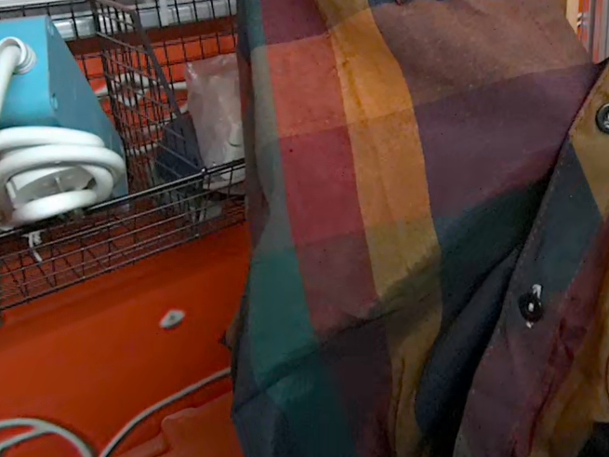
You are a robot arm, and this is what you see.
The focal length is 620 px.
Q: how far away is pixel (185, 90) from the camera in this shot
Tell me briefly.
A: 505 mm.
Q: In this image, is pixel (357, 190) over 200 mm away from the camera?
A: yep
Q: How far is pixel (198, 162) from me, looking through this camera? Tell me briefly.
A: Its depth is about 423 mm.
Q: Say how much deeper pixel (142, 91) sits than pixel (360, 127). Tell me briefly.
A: That's about 182 mm.
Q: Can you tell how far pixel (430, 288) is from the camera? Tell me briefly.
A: It's about 318 mm away.
